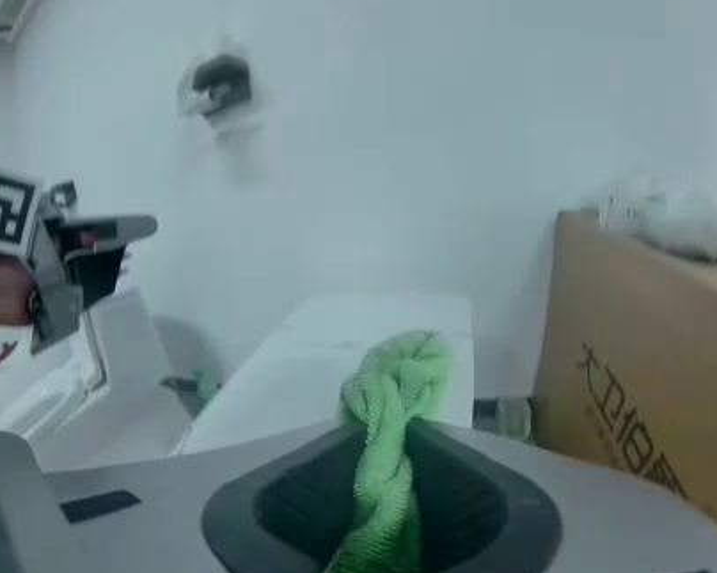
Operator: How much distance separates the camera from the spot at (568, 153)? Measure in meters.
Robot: Approx. 0.517 m
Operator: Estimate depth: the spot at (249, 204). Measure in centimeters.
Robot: Approx. 79.1 cm
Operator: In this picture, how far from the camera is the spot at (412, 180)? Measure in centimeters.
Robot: Approx. 65.2 cm
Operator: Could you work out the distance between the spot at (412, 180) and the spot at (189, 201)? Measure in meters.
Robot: Approx. 0.751 m
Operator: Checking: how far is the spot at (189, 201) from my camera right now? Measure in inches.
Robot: Approx. 33.1 in
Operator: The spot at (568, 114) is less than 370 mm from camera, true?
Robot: Nope
